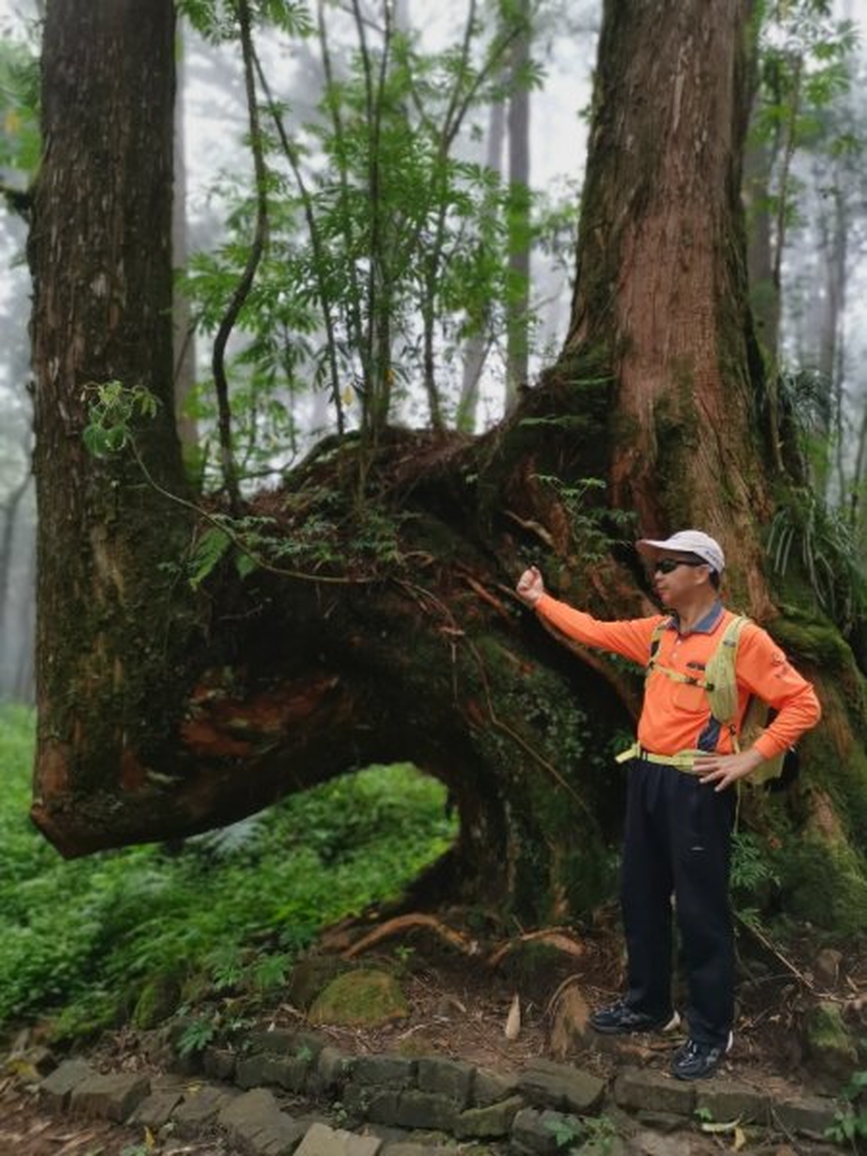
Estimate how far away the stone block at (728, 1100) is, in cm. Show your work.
Edge pixels: (695, 1100), (771, 1105)
Physical size ≈ 28.8 cm
Size in the image = √((771 − 695)² + (1105 − 1100)²) = 76 px
Focal length ≈ 880 px
Distance = focal length × physical size / size in the image = 880 × 28.8 / 76 = 333.5 cm
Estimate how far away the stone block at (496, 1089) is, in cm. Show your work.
Edge pixels: (472, 1087), (516, 1087)
Physical size ≈ 18.2 cm
Size in the image = 516 − 472 = 44 px
Distance = focal length × physical size / size in the image = 880 × 18.2 / 44 = 364.0 cm
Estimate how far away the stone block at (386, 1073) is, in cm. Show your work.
Edge pixels: (350, 1069), (415, 1073)
Physical size ≈ 27.9 cm
Size in the image = √((415 − 350)² + (1073 − 1069)²) = 65 px
Distance = focal length × physical size / size in the image = 880 × 27.9 / 65 = 377.7 cm
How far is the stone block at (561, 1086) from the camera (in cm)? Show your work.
Edge pixels: (517, 1077), (604, 1097)
Physical size ≈ 35.5 cm
Size in the image = √((604 − 517)² + (1097 − 1077)²) = 89 px
Distance = focal length × physical size / size in the image = 880 × 35.5 / 89 = 351.0 cm
